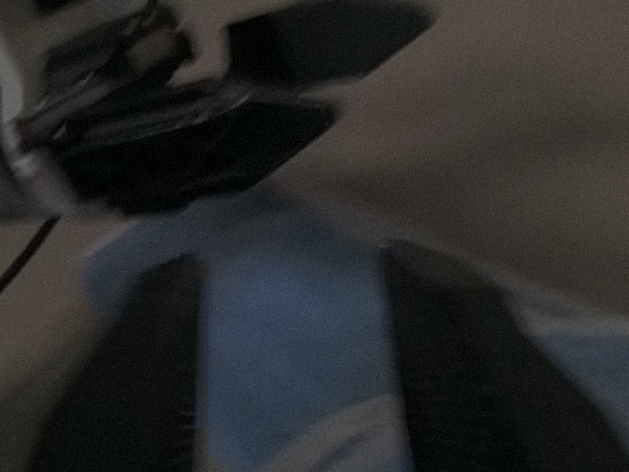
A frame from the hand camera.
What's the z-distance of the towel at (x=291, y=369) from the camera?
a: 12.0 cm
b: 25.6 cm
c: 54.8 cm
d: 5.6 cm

b

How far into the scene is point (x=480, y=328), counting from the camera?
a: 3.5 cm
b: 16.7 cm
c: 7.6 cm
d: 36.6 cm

c

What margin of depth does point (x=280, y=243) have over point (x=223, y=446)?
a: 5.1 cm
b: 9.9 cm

a

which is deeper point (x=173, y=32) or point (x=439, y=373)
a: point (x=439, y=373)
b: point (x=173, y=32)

b

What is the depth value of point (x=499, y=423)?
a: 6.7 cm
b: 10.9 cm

a

